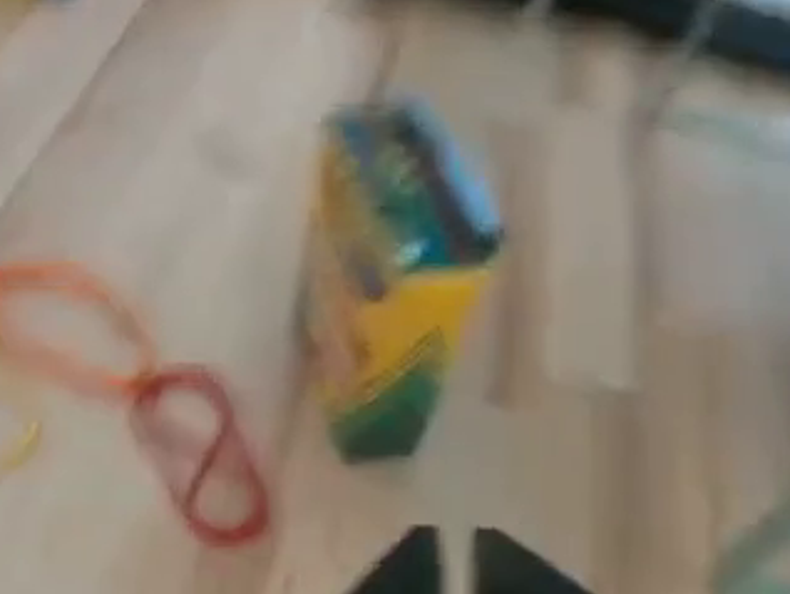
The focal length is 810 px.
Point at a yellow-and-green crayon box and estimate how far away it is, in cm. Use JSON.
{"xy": [408, 229], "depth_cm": 21.8}
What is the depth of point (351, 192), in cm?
23.4
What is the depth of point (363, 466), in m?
0.290
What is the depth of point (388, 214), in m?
0.221
